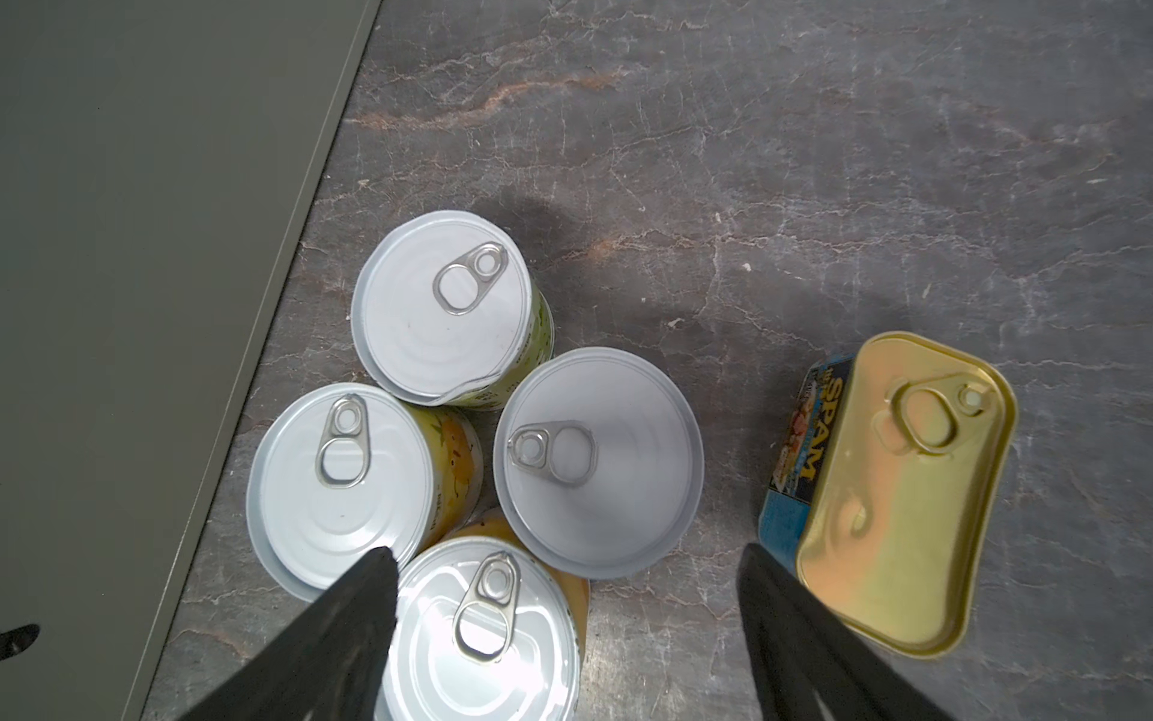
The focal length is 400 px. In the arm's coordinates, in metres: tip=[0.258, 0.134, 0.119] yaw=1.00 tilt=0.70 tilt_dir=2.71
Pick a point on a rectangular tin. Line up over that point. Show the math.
Rectangular tin: pixel (883, 489)
Going straight down, the gripper lands at: (579, 530)
Error right in the image ~ 0.110 m
Error up in the image ~ 0.012 m
Image right, in the arm's axes = (cos(yaw), sin(yaw)) = (cos(1.00), sin(1.00)) = (0.540, 0.841)
Image up, in the arm's axes = (-sin(yaw), cos(yaw)) = (-0.841, 0.540)
Move = error right * image right + error up * image up = 0.110 * (0.540, 0.841) + 0.012 * (-0.841, 0.540) = (0.049, 0.099) m
Target = tip + move = (0.258, 0.134) + (0.049, 0.099) = (0.307, 0.233) m
Length of the move = sqrt(0.049**2 + 0.099**2) = 0.110 m
Lined up already (within 0.02 m)? 0.110 >= 0.02, so no
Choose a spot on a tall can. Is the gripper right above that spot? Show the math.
Tall can: pixel (450, 313)
Going straight down, the gripper lands at: (579, 530)
Error right in the image ~ -0.049 m
Error up in the image ~ 0.075 m
Image right, in the arm's axes = (cos(yaw), sin(yaw)) = (cos(1.00), sin(1.00)) = (0.540, 0.841)
Image up, in the arm's axes = (-sin(yaw), cos(yaw)) = (-0.841, 0.540)
Move = error right * image right + error up * image up = -0.049 * (0.540, 0.841) + 0.075 * (-0.841, 0.540) = (-0.090, -0.001) m
Target = tip + move = (0.258, 0.134) + (-0.090, -0.001) = (0.168, 0.133) m
Length of the move = sqrt((-0.090)**2 + (-0.001)**2) = 0.090 m
Lined up (within 0.02 m)? 0.090 >= 0.02, so no
